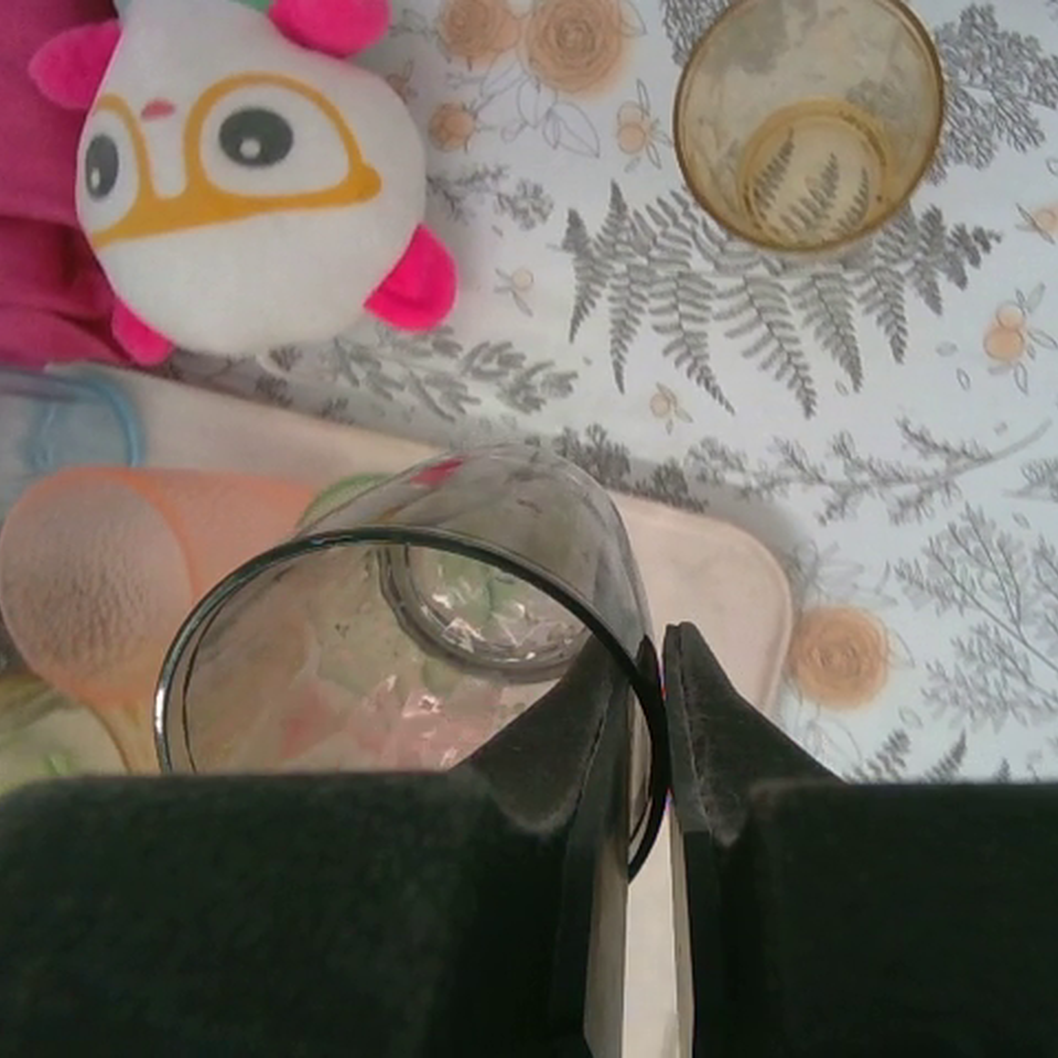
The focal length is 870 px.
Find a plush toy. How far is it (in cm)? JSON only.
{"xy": [252, 166], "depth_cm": 27.3}
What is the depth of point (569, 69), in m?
0.32
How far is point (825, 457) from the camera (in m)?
0.32
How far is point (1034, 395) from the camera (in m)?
0.30
